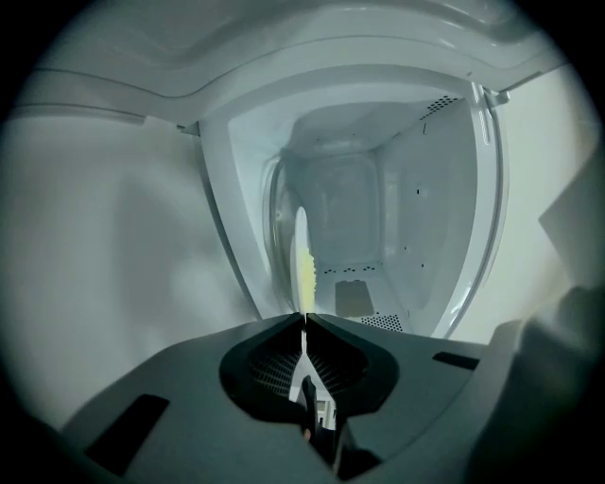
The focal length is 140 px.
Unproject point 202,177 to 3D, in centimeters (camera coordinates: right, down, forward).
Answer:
(-8.8, -5.8, 10.4)

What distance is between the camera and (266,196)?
5.14 inches

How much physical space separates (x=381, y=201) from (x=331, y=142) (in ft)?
0.56

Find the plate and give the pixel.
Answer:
(302, 260)

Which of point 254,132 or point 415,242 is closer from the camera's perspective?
point 254,132

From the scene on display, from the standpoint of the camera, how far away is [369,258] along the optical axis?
0.36 metres

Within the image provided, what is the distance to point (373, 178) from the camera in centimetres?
29.0

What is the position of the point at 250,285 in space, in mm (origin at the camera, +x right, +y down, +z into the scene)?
(-50, 41, 130)

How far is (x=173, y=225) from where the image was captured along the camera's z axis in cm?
8.0

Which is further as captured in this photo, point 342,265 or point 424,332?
point 342,265

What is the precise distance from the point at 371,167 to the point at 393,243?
176mm

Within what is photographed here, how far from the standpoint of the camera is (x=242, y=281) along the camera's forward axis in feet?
0.49

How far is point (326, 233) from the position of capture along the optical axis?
34.8cm

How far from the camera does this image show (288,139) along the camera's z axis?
16.3cm

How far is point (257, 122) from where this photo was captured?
0.306 feet

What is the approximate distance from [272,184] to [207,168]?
67mm

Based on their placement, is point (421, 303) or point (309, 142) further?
point (309, 142)

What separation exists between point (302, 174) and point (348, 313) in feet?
0.97
